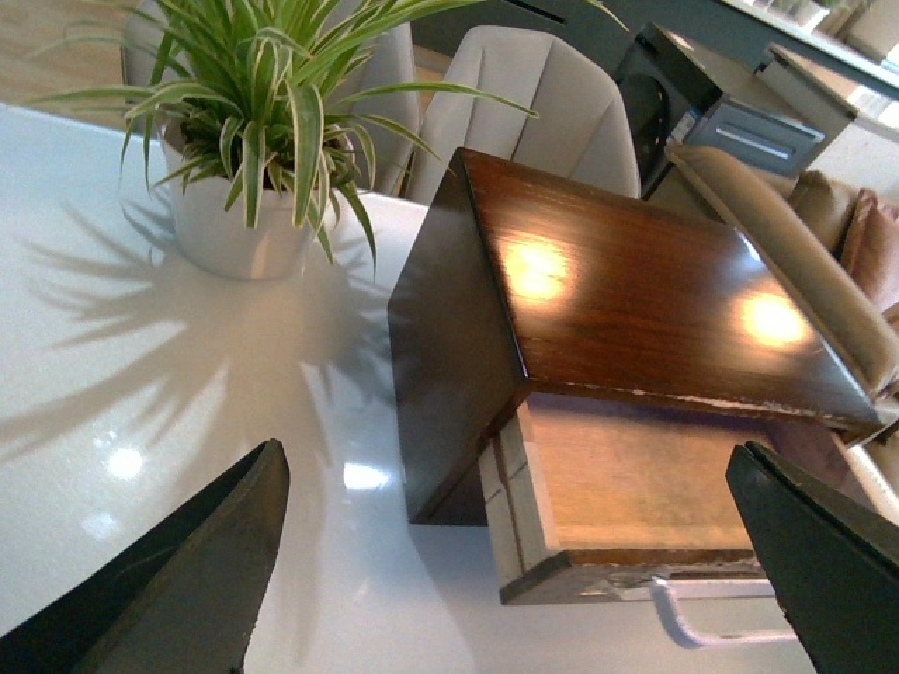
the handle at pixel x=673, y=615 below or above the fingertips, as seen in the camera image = below
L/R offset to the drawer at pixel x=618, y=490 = 118mm right
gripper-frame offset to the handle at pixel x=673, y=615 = 120mm right, 224mm down and 120mm forward
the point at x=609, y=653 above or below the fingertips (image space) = below
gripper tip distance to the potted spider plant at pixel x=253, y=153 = 356mm
